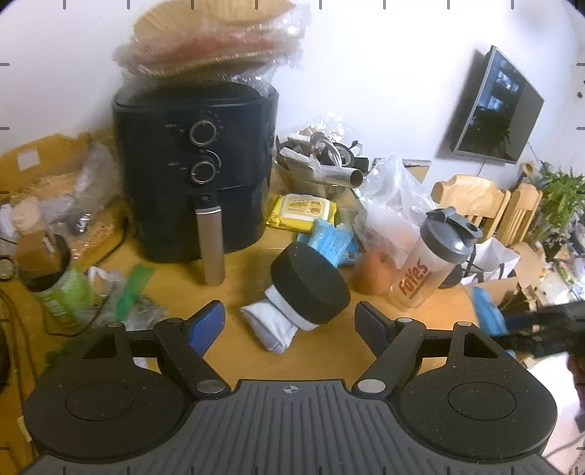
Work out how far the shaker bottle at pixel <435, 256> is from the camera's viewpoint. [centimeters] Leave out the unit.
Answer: 34.9
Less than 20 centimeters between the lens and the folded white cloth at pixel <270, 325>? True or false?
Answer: false
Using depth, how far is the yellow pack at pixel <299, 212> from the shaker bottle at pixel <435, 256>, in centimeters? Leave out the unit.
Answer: 27.3
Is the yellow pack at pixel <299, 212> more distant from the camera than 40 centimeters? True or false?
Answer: true
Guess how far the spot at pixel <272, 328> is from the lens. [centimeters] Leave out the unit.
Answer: 34.3
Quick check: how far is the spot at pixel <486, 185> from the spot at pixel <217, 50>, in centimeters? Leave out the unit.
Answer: 76.6
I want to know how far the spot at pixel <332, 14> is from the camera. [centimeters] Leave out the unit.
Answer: 52.5
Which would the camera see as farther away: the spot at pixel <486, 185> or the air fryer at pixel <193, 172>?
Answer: spot at pixel <486, 185>
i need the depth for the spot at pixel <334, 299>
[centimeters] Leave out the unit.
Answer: 35.8
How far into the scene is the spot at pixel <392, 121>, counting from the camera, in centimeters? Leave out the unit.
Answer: 85.4
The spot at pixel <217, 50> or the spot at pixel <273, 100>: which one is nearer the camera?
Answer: spot at pixel <217, 50>
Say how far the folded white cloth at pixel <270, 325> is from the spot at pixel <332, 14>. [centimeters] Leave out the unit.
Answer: 74.4
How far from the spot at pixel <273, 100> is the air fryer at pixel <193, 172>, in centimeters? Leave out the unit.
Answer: 14.3
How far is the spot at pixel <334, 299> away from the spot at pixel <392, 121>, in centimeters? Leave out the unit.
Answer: 77.3
